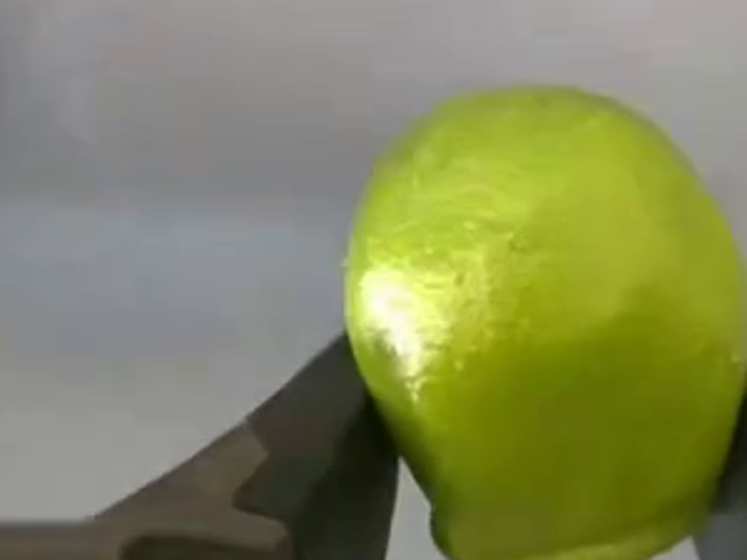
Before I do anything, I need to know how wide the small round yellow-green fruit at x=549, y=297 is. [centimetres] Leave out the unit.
4.0
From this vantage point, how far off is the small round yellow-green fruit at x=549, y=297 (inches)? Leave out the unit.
3.0
